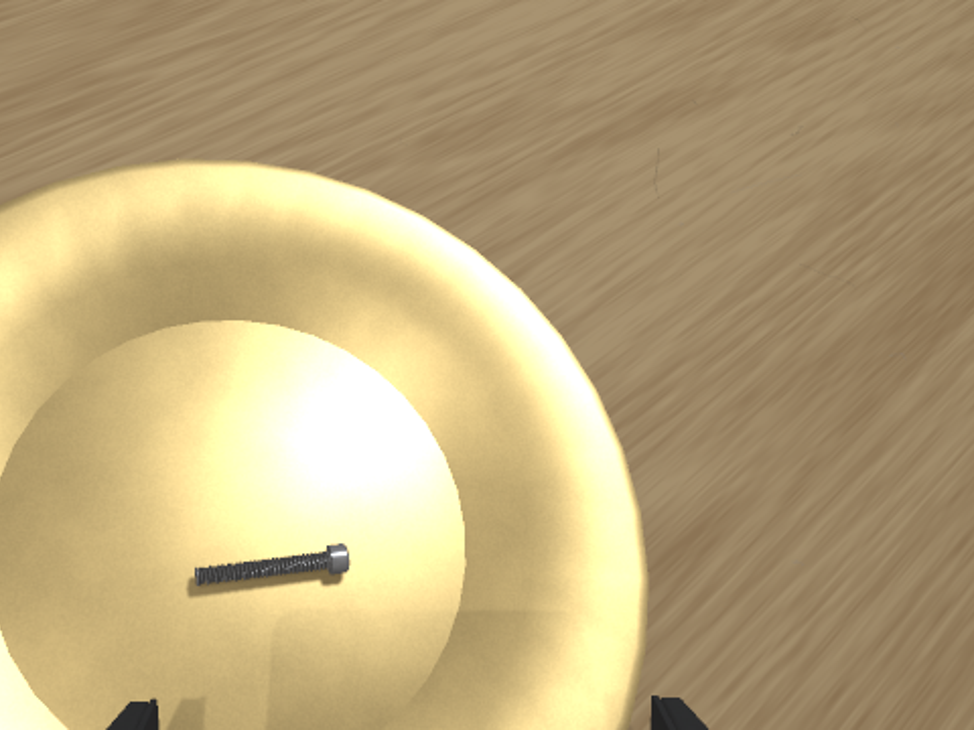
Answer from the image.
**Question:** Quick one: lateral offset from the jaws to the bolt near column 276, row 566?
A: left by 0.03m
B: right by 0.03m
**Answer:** A: left by 0.03m

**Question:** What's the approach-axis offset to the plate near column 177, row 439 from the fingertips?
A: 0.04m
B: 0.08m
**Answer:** B: 0.08m

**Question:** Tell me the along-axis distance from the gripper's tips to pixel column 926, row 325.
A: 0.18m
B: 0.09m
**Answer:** A: 0.18m

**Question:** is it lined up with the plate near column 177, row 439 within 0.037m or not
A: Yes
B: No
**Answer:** B: No

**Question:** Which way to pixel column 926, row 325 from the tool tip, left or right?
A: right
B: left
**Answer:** A: right

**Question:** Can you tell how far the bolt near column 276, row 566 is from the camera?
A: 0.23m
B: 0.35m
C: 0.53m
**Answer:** A: 0.23m

